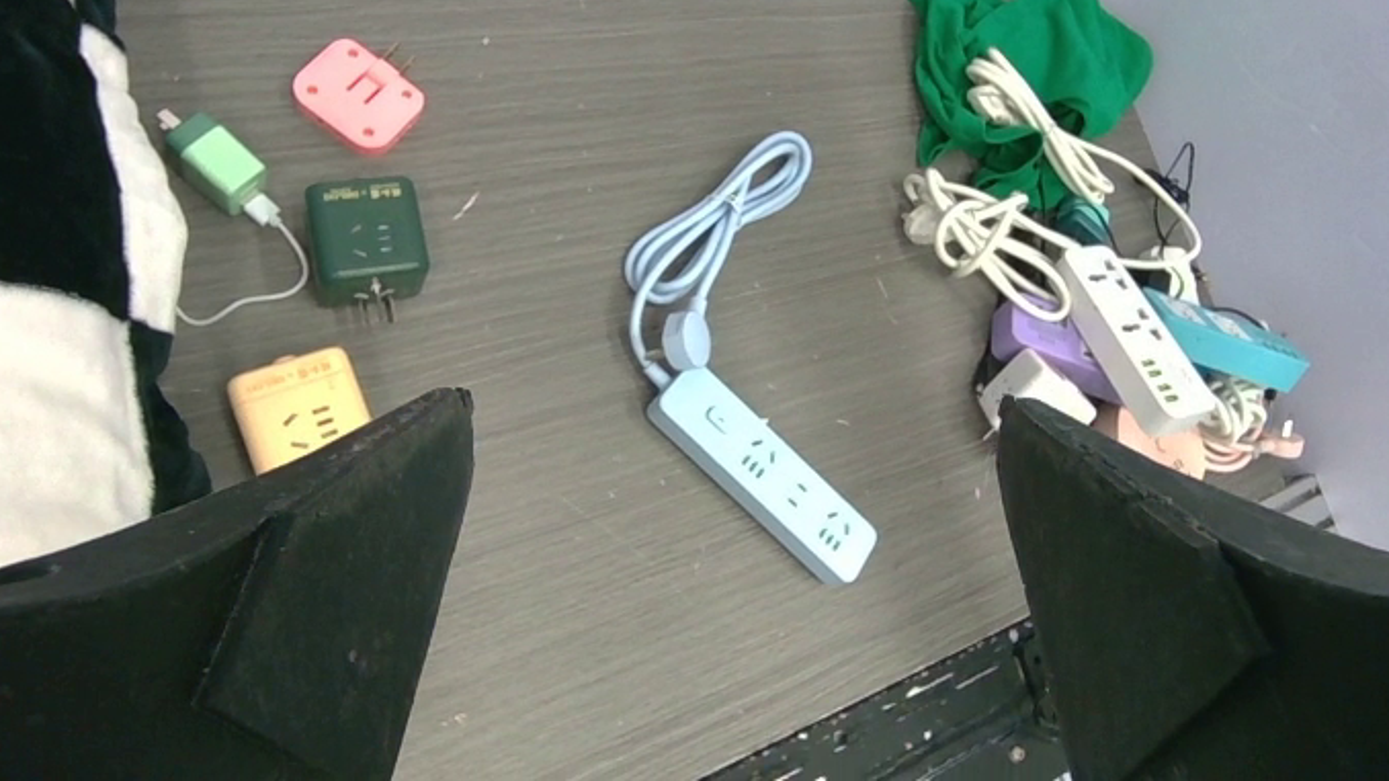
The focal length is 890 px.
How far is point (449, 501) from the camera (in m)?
0.136
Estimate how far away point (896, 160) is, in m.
0.732
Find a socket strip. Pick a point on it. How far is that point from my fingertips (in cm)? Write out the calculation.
Where the fingertips would meet: at (732, 401), depth ≈ 14.9 cm
Socket strip: at (701, 417), depth ≈ 55.9 cm
Ahead = object depth - fingertip depth = 55.9 - 14.9 = 41.0 cm
Right of the fingertips ≈ -2.6 cm
Down from the fingertips ≈ 5.9 cm
Distance = √(ahead² + right² + down²) = √(41.0² + (-2.6)² + 5.9²) = 41.5 cm
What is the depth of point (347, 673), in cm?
10.1
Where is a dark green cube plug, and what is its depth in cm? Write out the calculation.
Location: (365, 216)
Edge pixels: (362, 181), (374, 299)
Size in the image = √((374 - 362)² + (299 - 181)²) = 119 px
Physical size ≈ 6.5 cm
Distance from the camera = focal length × physical size / size in the image = 890 × 6.5 / 119 = 48.6 cm
